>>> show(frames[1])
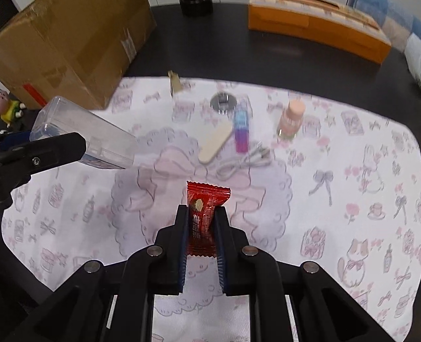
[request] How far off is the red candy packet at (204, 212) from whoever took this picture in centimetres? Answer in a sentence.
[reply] In this image, the depth of the red candy packet at (204, 212) is roughly 11.6 cm.
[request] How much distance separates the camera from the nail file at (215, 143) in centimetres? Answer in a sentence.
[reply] The distance between the lens and the nail file at (215, 143) is 25.5 cm.
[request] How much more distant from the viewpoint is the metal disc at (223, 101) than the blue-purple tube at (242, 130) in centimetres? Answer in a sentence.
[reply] The depth gap between the blue-purple tube at (242, 130) and the farther metal disc at (223, 101) is 3.7 cm.
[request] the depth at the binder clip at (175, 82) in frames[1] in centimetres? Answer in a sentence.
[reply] Along the camera's viewing axis, the binder clip at (175, 82) in frames[1] is 28.0 cm out.
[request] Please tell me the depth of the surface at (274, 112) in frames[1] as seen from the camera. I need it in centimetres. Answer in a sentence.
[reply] The distance between the lens and the surface at (274, 112) in frames[1] is 27.3 cm.
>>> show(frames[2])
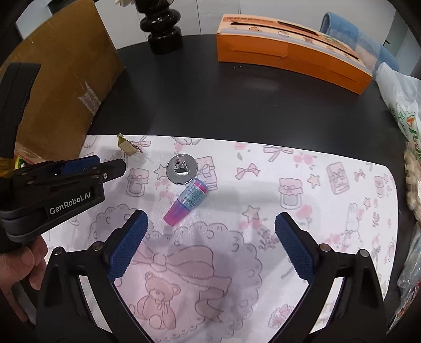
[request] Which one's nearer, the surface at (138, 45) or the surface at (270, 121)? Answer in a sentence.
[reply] In the comparison between the surface at (138, 45) and the surface at (270, 121), the closer to the camera is the surface at (270, 121).
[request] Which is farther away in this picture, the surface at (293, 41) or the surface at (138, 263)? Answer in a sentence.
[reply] Of the two, the surface at (293, 41) and the surface at (138, 263), the farther is the surface at (293, 41).
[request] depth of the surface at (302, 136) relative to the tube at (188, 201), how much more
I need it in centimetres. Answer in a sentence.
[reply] The surface at (302, 136) is farther from the camera than the tube at (188, 201) by 3.6 cm.
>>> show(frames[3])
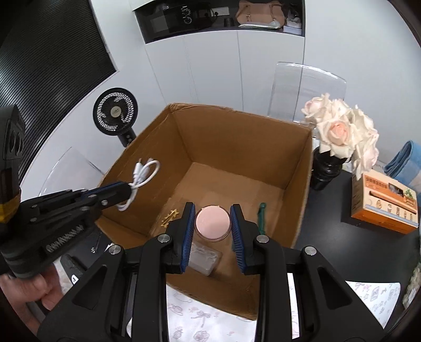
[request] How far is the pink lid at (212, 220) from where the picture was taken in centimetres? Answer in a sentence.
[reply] The depth of the pink lid at (212, 220) is 9.1 cm.
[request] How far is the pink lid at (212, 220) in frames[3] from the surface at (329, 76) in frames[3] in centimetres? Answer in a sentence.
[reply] The distance from the pink lid at (212, 220) in frames[3] to the surface at (329, 76) in frames[3] is 98.7 cm.
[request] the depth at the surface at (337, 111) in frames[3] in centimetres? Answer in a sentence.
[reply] The camera depth at the surface at (337, 111) in frames[3] is 22.6 cm.
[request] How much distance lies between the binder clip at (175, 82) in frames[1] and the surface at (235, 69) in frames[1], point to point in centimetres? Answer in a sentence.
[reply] The estimated distance from the surface at (235, 69) in frames[1] to the binder clip at (175, 82) in frames[1] is 10.7 cm.
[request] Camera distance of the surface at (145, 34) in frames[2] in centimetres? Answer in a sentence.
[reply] The image puts the surface at (145, 34) in frames[2] at a depth of 32.6 cm.
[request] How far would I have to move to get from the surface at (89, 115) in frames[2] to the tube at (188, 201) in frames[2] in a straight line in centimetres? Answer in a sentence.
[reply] The estimated distance from the tube at (188, 201) in frames[2] to the surface at (89, 115) in frames[2] is 24.4 cm.
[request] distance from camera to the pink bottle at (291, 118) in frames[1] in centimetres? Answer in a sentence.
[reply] The pink bottle at (291, 118) in frames[1] has a depth from the camera of 21.6 cm.
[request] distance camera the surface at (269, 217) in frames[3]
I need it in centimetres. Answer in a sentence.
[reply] The distance from the camera to the surface at (269, 217) in frames[3] comes out to 35.7 cm.
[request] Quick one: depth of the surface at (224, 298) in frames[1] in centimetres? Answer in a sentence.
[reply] The image puts the surface at (224, 298) in frames[1] at a depth of 19.7 cm.
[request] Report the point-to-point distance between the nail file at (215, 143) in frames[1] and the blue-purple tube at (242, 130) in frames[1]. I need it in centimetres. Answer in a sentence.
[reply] The nail file at (215, 143) in frames[1] and the blue-purple tube at (242, 130) in frames[1] sit about 3.8 cm from each other.
